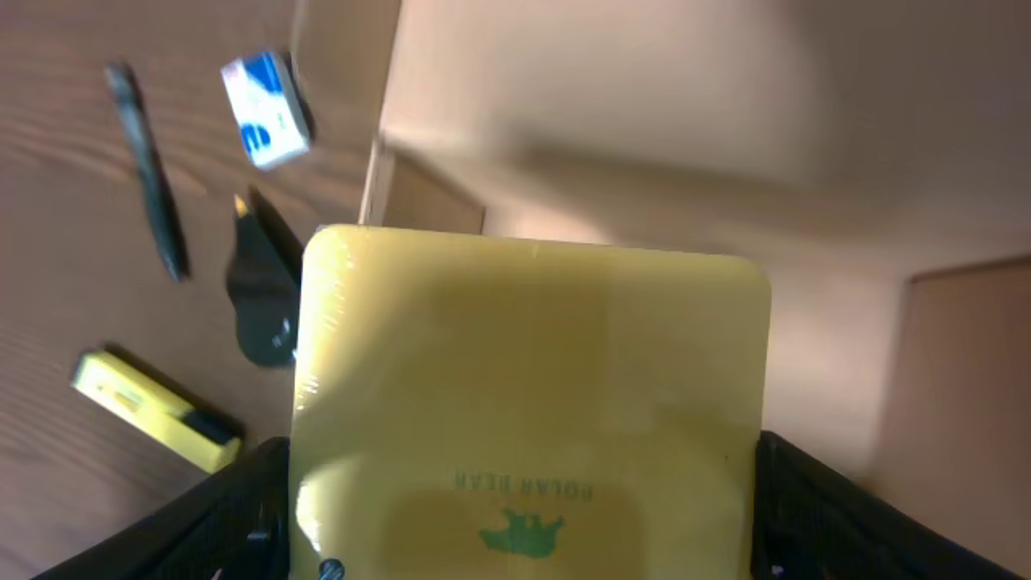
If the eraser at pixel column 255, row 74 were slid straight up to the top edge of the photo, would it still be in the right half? no
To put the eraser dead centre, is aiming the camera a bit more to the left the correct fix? yes
